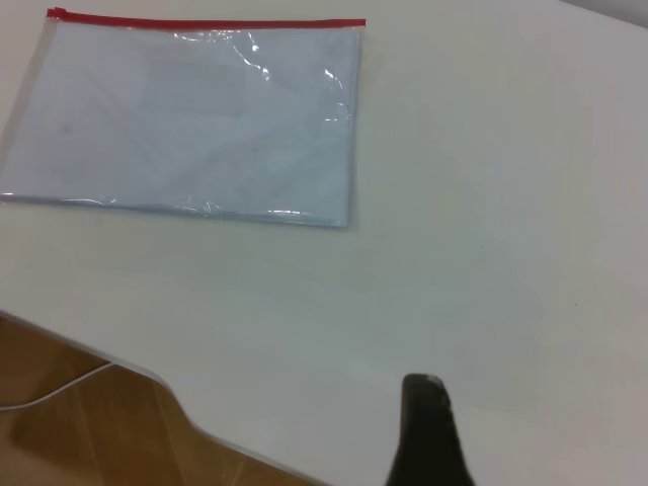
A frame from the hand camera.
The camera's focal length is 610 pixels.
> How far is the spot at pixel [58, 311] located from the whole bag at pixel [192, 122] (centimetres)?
My estimate is 20.9cm.
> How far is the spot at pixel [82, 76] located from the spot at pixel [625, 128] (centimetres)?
My estimate is 52.6cm.
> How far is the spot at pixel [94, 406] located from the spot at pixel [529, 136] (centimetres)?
My estimate is 100.3cm.
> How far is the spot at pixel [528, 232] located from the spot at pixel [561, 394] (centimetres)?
My estimate is 14.2cm.
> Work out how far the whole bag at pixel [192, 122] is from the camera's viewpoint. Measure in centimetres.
57.6cm, roughly.
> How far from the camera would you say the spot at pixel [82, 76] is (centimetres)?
Its depth is about 59.5cm.
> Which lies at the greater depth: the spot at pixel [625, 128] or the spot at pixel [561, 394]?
That's the spot at pixel [625, 128].
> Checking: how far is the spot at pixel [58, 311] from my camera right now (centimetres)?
48.4cm from the camera.
